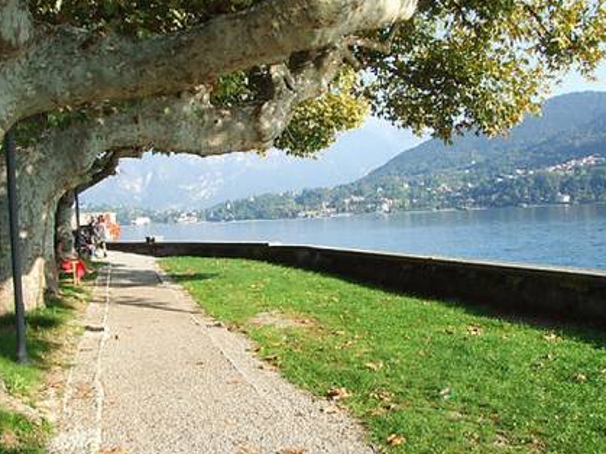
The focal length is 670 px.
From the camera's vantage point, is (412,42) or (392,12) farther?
(412,42)

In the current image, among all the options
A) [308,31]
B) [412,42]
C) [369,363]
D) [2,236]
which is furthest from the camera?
[412,42]

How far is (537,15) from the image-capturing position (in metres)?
15.4

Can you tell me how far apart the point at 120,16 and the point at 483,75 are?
1027cm

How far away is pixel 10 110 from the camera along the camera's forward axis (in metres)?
6.93

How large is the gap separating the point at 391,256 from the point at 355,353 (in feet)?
26.3

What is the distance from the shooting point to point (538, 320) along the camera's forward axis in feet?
37.5

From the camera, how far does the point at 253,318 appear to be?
12703 mm

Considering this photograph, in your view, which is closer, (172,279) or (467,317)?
(467,317)

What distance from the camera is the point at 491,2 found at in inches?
551

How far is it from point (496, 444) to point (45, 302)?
34.9ft

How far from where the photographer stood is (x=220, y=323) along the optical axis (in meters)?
12.5

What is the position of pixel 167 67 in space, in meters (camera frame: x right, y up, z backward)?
(-1.45, 1.70, -7.12)

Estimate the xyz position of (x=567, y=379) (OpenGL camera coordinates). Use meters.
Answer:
(3.04, -1.75, -7.70)

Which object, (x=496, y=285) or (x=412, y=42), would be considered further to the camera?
(x=412, y=42)

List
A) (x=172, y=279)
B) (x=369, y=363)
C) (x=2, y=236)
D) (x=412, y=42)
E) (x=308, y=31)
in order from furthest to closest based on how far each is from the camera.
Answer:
(x=172, y=279) > (x=412, y=42) > (x=2, y=236) > (x=369, y=363) > (x=308, y=31)

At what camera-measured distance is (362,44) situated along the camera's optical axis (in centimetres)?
1293

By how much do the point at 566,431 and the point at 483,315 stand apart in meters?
6.02

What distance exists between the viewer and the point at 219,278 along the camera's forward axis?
20147mm

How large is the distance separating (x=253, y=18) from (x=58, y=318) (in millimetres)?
7465

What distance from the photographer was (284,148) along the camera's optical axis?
24.8 metres

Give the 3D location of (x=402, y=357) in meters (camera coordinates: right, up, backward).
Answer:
(1.34, -1.77, -9.02)

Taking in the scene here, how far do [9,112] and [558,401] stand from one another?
253 inches
